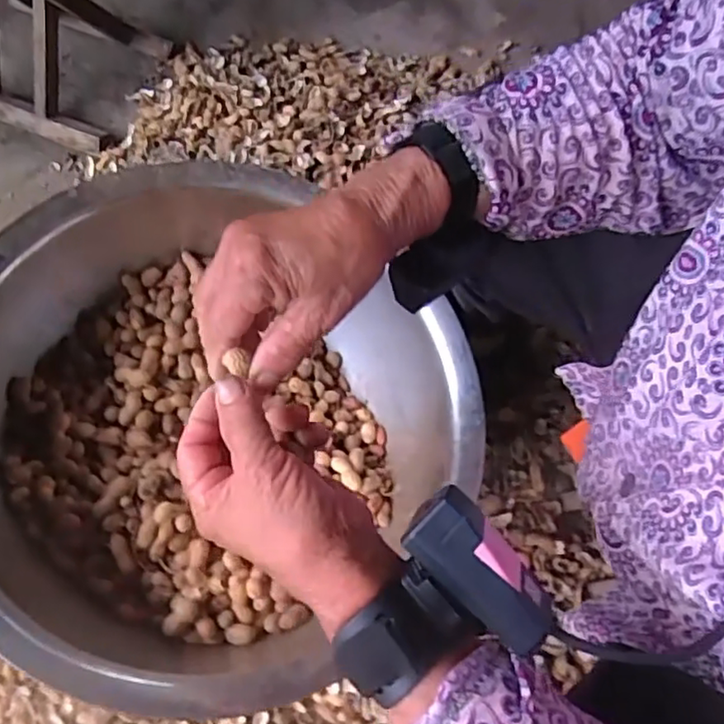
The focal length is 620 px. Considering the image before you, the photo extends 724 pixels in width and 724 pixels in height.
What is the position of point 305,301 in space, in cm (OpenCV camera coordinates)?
(-2.9, -3.0, 30.7)

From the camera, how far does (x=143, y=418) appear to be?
586mm

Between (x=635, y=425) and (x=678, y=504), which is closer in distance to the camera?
(x=678, y=504)

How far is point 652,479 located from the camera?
35.5 cm

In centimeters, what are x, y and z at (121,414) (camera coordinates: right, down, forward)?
(-23.4, 5.0, 58.4)

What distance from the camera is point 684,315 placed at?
346 millimetres

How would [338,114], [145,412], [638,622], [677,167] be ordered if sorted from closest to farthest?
[677,167], [638,622], [145,412], [338,114]

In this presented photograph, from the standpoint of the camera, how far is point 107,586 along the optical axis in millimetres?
516

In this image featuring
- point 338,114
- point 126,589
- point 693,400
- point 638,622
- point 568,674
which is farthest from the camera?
point 338,114

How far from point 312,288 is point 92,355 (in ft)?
1.295

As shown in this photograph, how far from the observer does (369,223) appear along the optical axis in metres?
0.307

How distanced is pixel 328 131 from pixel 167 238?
0.910 ft

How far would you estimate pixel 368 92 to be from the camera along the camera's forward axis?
2.752 feet

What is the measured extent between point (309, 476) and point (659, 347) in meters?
0.212

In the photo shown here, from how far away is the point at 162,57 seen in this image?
91.0 centimetres

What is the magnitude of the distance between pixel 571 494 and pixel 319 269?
54.1cm

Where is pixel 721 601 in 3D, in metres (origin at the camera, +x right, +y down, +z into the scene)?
(0.145, 0.097, 0.277)

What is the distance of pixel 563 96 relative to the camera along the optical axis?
33.9cm

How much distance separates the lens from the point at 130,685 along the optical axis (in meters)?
0.418

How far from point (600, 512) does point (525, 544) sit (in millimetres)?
304

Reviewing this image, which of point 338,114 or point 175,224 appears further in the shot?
point 338,114

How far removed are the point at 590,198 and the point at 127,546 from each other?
0.447 m

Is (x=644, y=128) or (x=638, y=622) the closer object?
(x=644, y=128)
